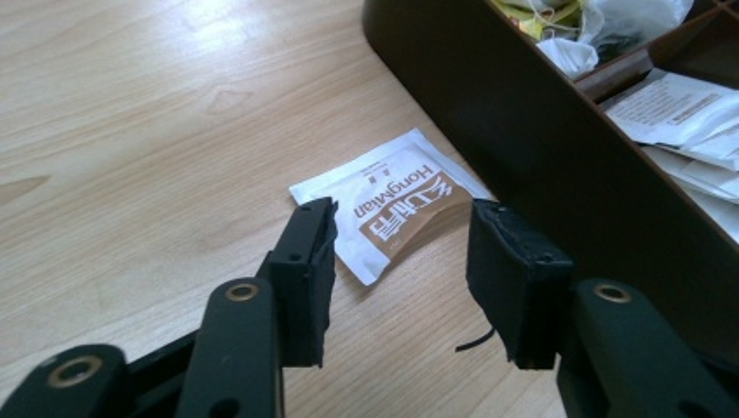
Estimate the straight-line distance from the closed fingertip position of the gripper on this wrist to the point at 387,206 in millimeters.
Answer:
36

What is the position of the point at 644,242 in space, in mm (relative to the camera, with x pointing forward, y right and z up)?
(117, 85, -10)

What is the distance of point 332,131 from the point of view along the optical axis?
0.556 feet

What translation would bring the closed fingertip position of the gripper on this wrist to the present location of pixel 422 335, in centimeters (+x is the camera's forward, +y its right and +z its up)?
(2.4, 1.0, -3.9)

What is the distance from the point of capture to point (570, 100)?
0.116m

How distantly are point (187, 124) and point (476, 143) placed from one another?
12.3 cm

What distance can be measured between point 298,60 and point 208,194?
0.268 feet

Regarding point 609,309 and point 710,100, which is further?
point 710,100

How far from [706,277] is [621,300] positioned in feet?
0.216

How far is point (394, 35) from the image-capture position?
17.5 cm

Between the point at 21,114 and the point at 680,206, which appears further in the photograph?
the point at 21,114

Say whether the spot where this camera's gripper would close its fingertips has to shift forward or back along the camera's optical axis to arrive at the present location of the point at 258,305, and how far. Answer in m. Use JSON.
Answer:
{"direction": "back", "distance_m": 0.048}

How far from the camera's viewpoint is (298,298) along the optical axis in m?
0.074

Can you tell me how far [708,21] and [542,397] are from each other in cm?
18.6

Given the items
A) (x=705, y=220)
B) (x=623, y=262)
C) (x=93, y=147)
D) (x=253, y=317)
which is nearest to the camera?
(x=253, y=317)

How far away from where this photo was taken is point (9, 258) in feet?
0.417

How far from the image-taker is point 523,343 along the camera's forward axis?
7.5 cm

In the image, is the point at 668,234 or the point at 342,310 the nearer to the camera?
the point at 668,234

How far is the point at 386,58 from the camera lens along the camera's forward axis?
0.188 m

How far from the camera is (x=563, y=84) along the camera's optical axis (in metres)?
0.116

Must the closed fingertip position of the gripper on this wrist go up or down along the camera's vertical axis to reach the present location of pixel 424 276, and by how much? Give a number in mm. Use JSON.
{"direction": "down", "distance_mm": 19}

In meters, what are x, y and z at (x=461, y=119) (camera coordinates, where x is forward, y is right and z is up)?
(0.163, 0.039, 0.039)

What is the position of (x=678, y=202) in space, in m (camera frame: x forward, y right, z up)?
(0.103, 0.085, 0.002)

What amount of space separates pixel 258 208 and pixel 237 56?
8.1 centimetres

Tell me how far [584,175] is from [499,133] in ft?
0.119

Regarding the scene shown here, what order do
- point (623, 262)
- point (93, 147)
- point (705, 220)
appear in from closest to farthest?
point (705, 220) → point (623, 262) → point (93, 147)

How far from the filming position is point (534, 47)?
120 millimetres
